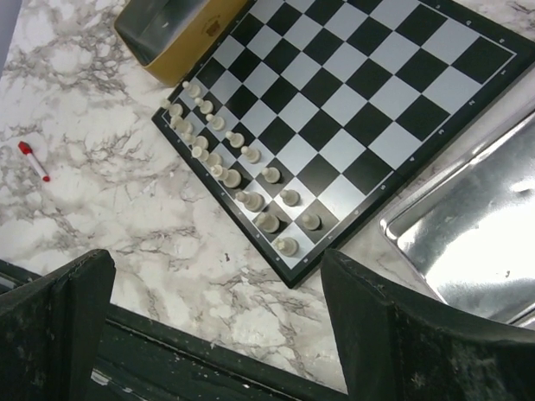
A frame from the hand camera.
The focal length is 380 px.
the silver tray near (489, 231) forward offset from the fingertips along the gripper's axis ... 9.4 centimeters
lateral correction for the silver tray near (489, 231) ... Right
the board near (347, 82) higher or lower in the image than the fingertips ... Higher
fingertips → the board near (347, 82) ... 28.2 centimeters
